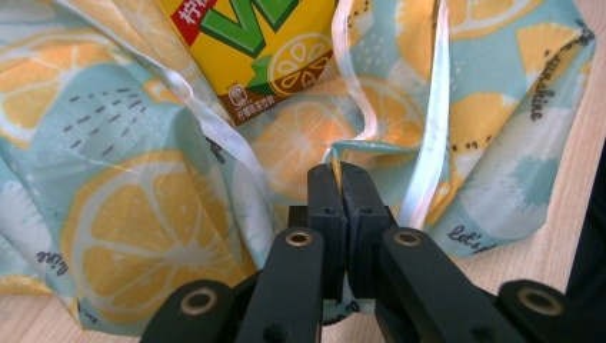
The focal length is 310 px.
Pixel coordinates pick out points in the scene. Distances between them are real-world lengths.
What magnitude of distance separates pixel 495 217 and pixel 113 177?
11.8 cm

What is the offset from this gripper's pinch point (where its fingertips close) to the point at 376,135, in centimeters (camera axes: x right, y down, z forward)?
(2.4, -2.4, 3.0)

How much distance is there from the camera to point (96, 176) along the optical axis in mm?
79

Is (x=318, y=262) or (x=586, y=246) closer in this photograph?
(x=318, y=262)

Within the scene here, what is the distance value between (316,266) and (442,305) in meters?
0.024

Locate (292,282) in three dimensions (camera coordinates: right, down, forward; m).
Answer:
(-0.002, 0.021, 0.059)

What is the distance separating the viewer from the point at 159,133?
8.2 centimetres

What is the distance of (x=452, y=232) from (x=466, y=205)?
0.011 m

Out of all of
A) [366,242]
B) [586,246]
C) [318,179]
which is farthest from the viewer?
[586,246]

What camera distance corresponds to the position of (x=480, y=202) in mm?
104

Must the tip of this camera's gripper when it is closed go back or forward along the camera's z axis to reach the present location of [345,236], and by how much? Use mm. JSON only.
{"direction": "back", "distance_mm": 30}

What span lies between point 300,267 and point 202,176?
4.4 cm

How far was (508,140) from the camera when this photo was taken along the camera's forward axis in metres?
0.122

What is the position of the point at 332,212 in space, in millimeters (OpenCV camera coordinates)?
(8, 11, 84)

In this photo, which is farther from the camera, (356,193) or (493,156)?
(493,156)

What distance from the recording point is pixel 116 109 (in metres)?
0.081

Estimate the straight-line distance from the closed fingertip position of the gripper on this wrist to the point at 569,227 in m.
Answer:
0.098

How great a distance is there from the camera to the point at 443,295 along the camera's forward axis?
0.179 feet

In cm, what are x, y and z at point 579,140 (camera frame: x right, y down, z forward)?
(12.2, -1.4, 13.5)

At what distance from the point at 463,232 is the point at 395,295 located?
0.054 m

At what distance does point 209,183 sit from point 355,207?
0.044 m

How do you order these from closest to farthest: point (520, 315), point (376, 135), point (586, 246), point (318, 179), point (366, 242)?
point (520, 315) < point (366, 242) < point (318, 179) < point (376, 135) < point (586, 246)

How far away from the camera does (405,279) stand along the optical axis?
6.0cm

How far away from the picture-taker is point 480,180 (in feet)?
0.341

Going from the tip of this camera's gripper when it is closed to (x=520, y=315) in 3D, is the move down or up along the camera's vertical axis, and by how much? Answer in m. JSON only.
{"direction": "down", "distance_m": 0.018}

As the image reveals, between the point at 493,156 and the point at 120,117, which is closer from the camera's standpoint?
the point at 120,117

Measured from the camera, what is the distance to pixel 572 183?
0.423 feet
